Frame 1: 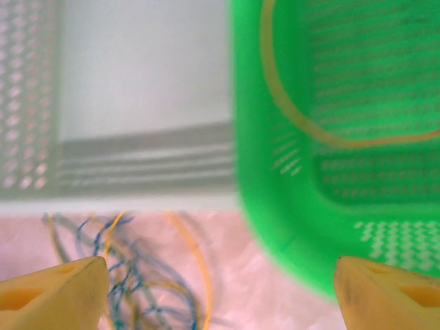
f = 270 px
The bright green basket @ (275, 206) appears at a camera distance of 5.5 inches.
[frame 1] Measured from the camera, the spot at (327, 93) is 8.6 inches away.
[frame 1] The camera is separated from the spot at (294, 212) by 6.2 inches.
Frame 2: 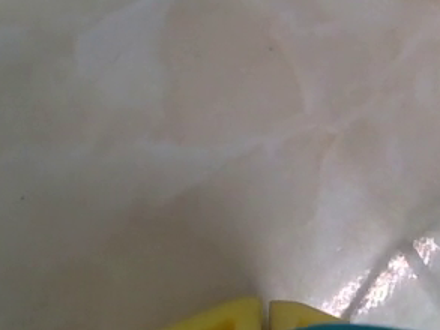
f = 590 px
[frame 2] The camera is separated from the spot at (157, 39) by 3.5 inches.
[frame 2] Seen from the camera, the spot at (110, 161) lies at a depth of 3.5 inches.
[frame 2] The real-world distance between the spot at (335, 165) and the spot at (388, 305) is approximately 1.1 inches.
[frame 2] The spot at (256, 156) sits 3.7 inches from the camera.
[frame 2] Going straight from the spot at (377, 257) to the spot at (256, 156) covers 1.1 inches.
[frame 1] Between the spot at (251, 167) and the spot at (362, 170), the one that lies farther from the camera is the spot at (362, 170).
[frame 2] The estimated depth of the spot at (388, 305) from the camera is 4.1 inches.
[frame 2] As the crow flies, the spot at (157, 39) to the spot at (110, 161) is 0.8 inches.
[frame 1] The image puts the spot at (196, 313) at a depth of 9.3 inches.
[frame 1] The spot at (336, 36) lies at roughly 8.7 inches from the camera.
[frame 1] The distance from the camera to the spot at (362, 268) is 3.1 inches.
